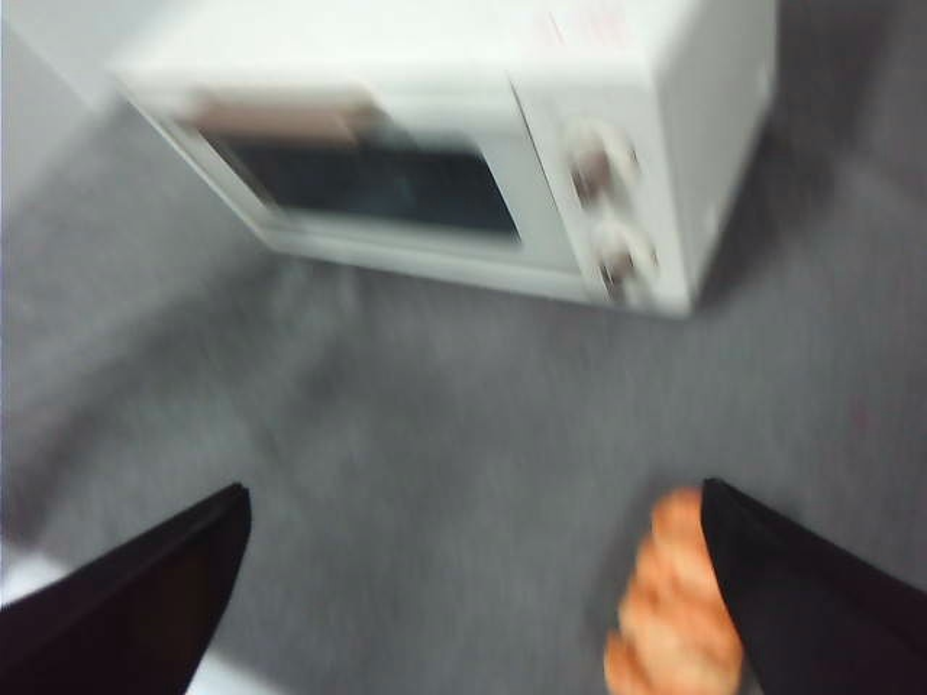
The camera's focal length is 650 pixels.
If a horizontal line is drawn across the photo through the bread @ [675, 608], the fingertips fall above it.
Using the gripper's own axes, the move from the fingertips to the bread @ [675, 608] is 87 mm to the right, 140 mm down and 123 mm forward.
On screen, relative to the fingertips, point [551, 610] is lower.
